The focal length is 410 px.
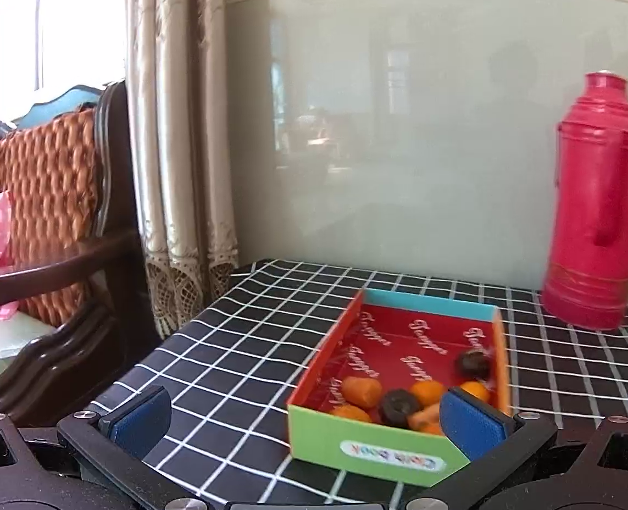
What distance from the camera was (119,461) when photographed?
6.8 centimetres

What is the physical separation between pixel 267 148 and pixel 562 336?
59.9 cm

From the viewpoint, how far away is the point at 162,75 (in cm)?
61.8

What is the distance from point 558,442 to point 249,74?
78.9 cm

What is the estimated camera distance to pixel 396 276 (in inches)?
27.35

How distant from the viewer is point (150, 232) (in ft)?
2.309

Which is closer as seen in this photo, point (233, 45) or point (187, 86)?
point (187, 86)

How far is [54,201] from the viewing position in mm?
785

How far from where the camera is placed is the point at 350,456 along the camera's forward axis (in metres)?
0.282

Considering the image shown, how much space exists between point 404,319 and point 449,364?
3.23 inches

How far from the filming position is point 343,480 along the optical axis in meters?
0.280

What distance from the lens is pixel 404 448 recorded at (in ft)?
0.859

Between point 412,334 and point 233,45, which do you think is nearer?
point 412,334

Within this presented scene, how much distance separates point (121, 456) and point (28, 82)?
5.196 ft

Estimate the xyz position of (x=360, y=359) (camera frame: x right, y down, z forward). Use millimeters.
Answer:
(52, 115, 441)

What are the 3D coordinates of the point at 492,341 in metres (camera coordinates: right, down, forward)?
(0.205, 0.096, 0.431)

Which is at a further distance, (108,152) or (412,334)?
(108,152)
